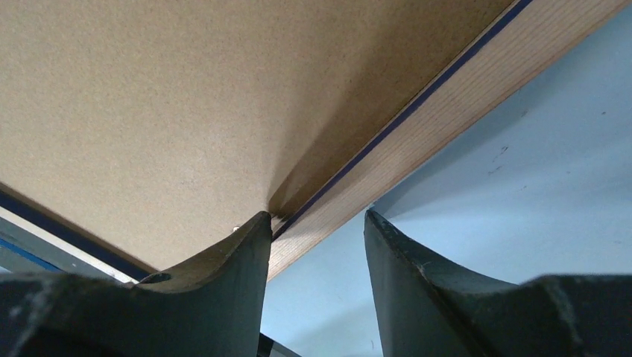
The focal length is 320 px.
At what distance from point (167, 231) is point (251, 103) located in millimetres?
112

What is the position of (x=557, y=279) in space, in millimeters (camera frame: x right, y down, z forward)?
(26, 11, 34)

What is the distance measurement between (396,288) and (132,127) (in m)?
0.127

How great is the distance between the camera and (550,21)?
7.2 cm

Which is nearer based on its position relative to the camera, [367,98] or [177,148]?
[367,98]

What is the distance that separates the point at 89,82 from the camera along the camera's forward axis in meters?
0.129

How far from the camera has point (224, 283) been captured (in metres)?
0.075

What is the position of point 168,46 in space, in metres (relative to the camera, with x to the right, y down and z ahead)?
(-0.052, -0.047, 0.111)

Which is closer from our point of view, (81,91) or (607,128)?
(607,128)

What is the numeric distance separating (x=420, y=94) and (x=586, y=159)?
0.063 metres

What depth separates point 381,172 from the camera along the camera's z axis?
11.0 cm

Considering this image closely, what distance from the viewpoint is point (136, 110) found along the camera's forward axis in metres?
0.133

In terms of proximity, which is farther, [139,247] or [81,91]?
[139,247]

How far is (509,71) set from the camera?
8.0cm

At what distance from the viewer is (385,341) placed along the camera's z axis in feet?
0.341

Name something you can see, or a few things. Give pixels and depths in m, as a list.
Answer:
- brown backing board (149, 97): 0.127 m

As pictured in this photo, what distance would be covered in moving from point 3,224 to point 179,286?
0.293 metres

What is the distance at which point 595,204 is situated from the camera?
11.7 cm
